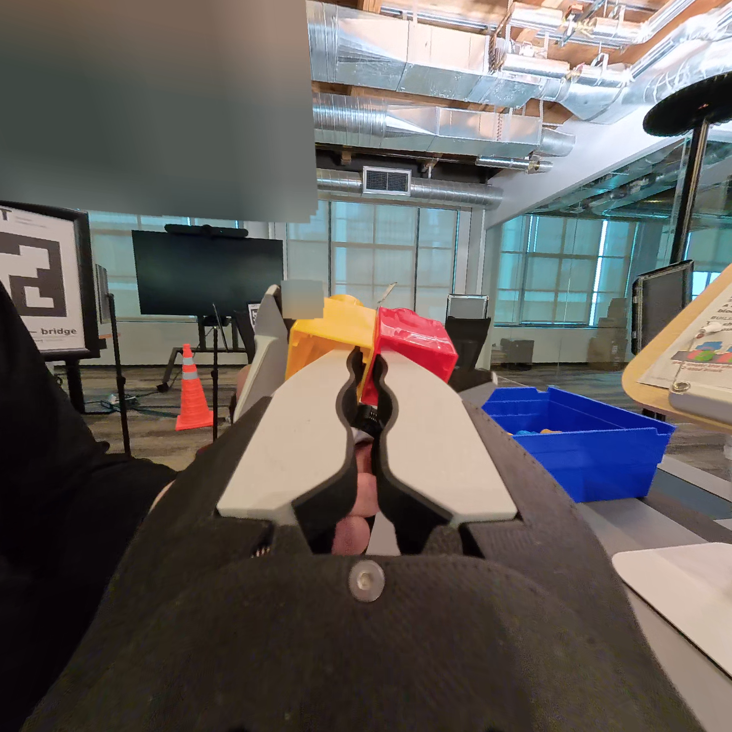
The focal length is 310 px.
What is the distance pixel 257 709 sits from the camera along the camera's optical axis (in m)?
0.038

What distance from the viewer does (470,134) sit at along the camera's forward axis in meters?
3.162

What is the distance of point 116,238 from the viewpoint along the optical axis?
4340 millimetres

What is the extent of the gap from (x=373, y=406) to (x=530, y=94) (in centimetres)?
364.7

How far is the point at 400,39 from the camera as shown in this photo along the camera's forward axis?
7.509 feet

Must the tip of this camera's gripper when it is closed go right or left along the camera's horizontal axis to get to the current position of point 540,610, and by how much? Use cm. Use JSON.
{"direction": "right", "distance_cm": 2.6}

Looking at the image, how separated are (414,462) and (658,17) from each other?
12.699 ft

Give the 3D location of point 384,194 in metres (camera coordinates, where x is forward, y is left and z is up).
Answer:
(4.345, -0.256, 2.425)

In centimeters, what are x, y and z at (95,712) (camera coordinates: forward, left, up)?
(3.8, 3.3, -4.3)

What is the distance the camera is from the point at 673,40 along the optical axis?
2.087m

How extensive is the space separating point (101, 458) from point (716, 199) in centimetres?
531.0

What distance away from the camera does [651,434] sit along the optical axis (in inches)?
14.68

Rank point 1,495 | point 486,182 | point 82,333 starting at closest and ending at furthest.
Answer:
point 1,495, point 82,333, point 486,182

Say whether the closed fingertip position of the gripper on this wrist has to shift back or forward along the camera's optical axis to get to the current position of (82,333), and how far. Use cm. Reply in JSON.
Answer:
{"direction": "forward", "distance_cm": 52.6}

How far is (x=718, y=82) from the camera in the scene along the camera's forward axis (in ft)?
3.917

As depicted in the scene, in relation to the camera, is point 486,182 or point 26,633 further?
point 486,182

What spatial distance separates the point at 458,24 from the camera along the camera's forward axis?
98.26 inches

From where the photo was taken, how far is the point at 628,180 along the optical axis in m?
4.012

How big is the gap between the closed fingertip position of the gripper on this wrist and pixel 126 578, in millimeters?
110

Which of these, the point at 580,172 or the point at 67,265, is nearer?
the point at 67,265

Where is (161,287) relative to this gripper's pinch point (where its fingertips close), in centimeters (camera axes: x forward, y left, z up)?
(345.7, 240.4, 91.6)

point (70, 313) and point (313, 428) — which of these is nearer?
point (313, 428)

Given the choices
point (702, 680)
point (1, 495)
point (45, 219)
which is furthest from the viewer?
point (45, 219)

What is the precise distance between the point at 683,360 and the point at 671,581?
199 millimetres

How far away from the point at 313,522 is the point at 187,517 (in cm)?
2.6

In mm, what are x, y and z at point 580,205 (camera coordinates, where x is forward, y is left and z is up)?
(4853, -3383, 2539)

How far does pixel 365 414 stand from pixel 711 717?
0.273m
